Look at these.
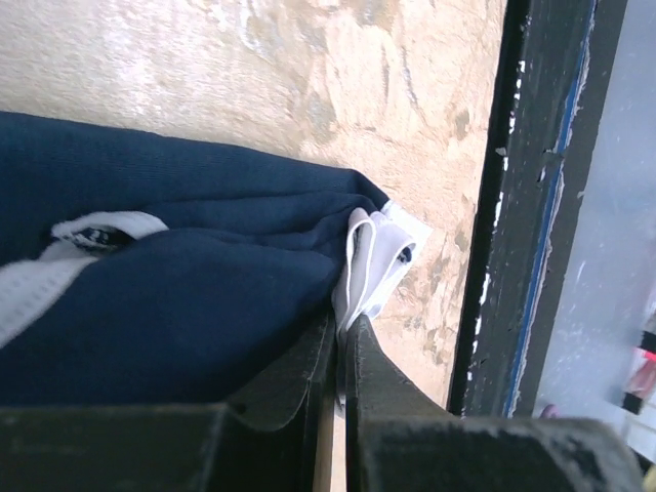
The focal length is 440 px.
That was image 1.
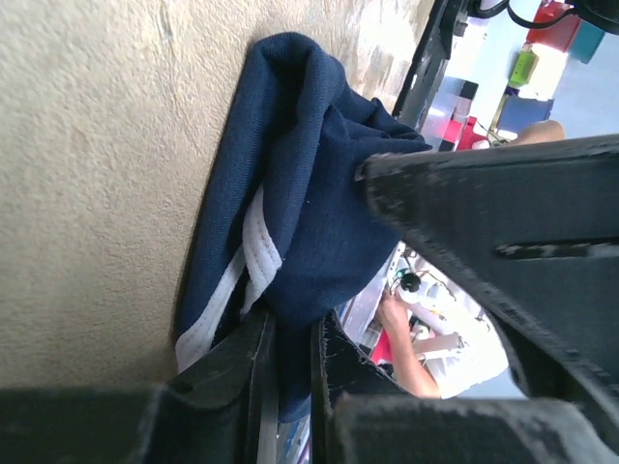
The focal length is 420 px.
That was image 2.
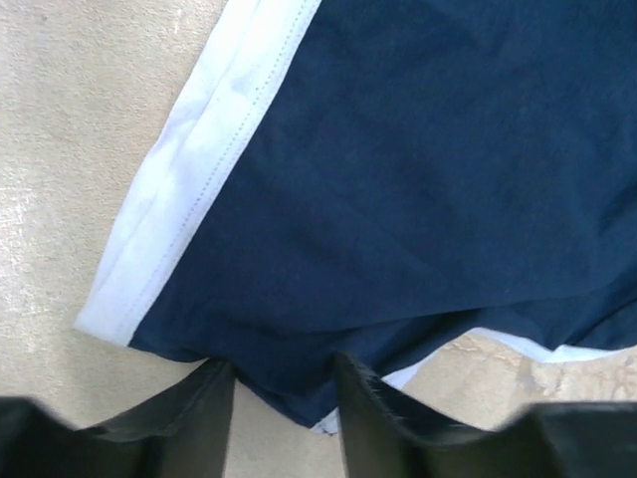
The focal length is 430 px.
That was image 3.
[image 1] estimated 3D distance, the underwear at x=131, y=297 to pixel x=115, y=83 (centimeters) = 4.7
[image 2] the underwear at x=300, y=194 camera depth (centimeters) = 10.3
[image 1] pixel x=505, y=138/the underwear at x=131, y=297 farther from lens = pixel x=505, y=138
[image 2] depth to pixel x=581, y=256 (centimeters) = 8.7
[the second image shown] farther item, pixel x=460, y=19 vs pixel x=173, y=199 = pixel x=460, y=19
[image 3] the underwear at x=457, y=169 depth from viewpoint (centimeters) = 15.4
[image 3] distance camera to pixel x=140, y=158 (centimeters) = 12.8
